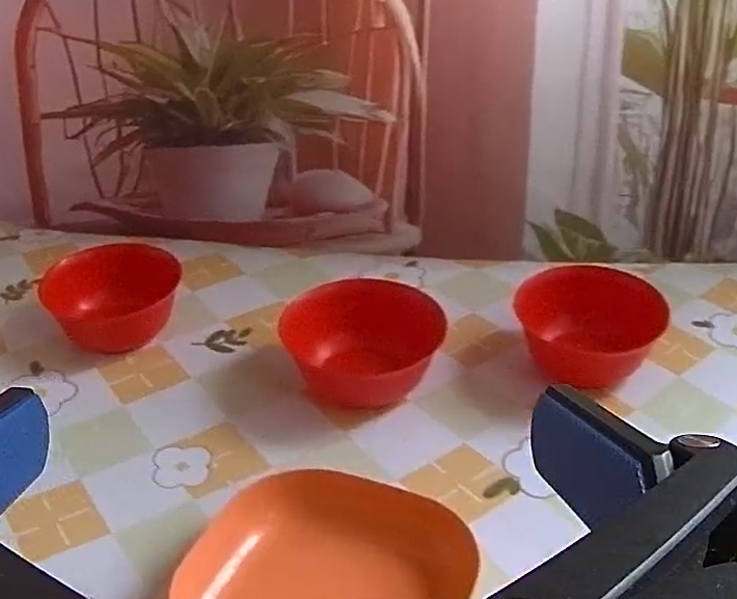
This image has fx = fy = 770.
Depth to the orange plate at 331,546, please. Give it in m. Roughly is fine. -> 0.43 m
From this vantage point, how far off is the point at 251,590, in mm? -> 406 mm
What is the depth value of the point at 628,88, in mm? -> 752 mm
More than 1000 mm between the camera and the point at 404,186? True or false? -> false
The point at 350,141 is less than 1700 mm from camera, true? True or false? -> true
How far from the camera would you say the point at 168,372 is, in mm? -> 580 mm
